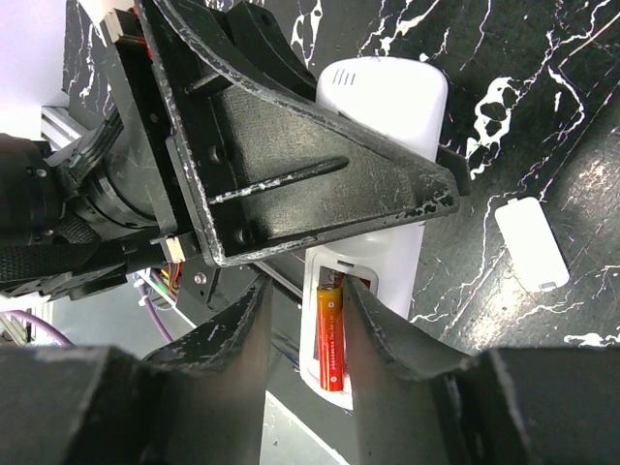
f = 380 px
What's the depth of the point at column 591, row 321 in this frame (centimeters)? 24.3 cm
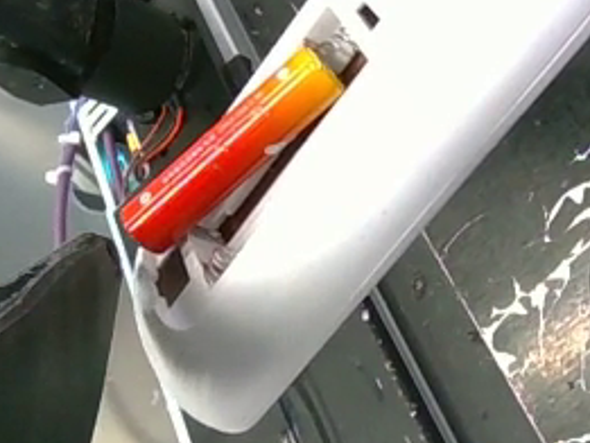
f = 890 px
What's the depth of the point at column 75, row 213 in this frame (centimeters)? 56.4 cm
